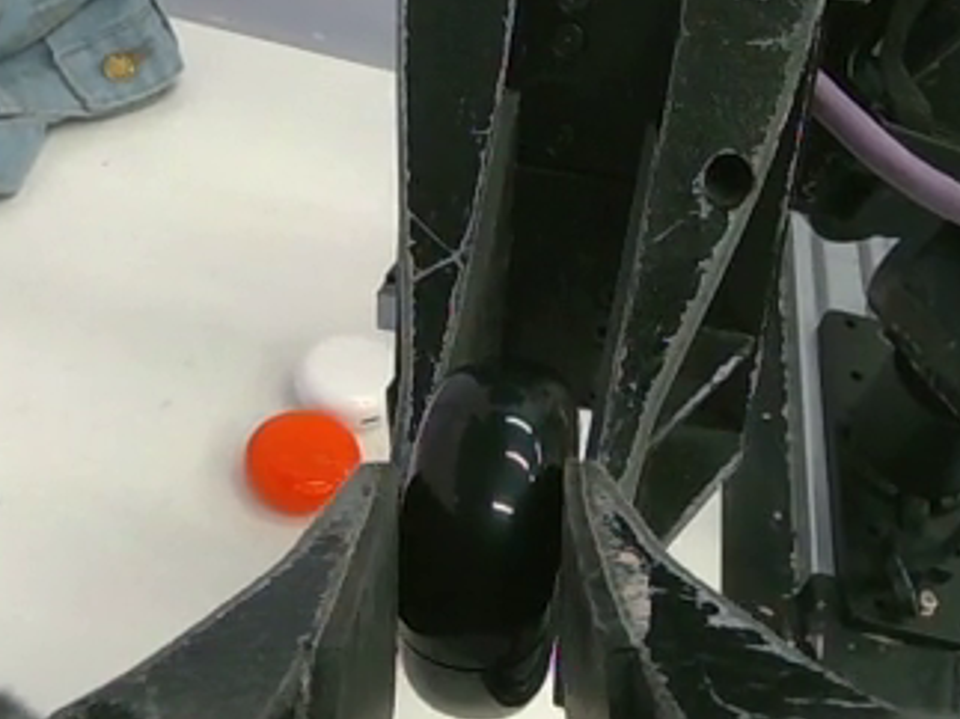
depth reading for the glossy black round charging case @ (480,533):
5.4 in.
the red disc @ (304,462) side relative to gripper (left/right):
Left.
fingertip plane to the white disc @ (340,369):
9.5 in.
fingers to the red disc @ (304,462) forward along the gripper's axis:
7.3 in.
side offset from the fingertips to the white disc @ (340,369):
2.6 in left.
